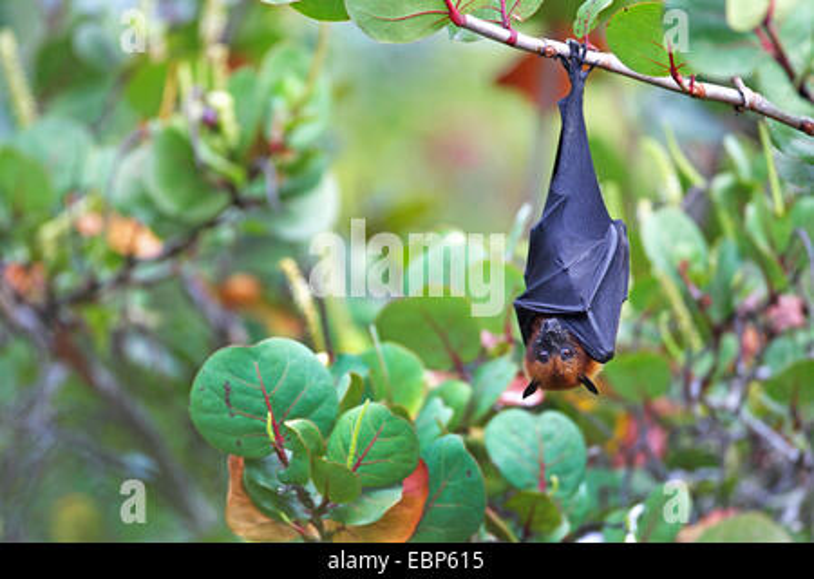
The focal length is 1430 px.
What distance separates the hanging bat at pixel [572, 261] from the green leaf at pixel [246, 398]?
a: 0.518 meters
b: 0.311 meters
b
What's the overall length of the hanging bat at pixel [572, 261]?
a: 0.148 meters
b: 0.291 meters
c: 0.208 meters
b
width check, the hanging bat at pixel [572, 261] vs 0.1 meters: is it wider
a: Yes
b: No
b
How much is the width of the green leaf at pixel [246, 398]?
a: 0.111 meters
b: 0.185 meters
a
